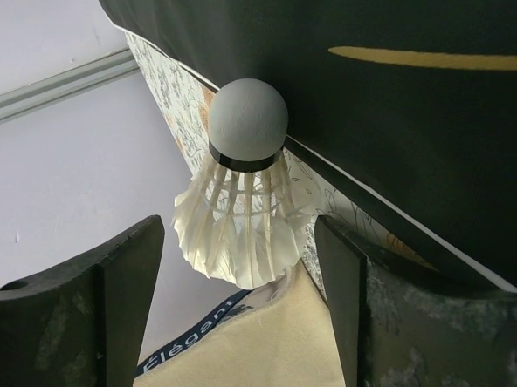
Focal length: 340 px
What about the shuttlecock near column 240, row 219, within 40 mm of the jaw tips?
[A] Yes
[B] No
[A]
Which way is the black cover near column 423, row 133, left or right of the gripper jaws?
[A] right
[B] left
[A]
